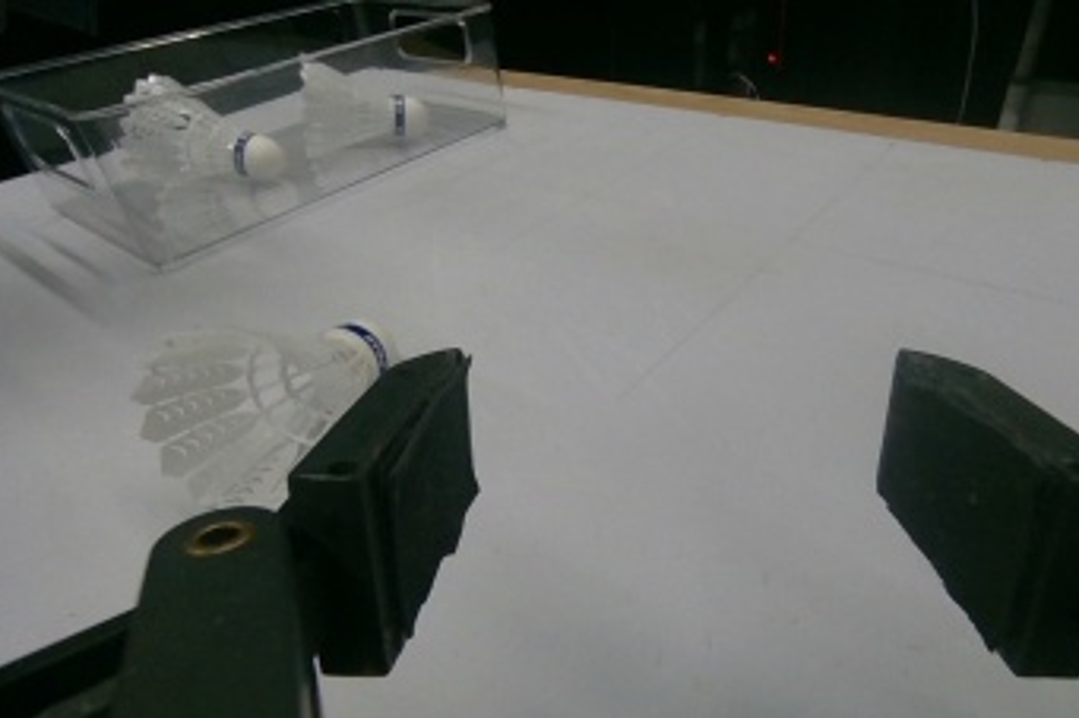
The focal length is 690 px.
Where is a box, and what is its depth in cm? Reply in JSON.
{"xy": [188, 134], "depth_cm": 32.5}
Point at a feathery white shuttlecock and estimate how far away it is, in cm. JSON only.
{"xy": [245, 393], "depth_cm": 21.3}
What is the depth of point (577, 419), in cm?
22.9
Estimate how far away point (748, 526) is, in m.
0.188
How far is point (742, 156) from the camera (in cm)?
40.1
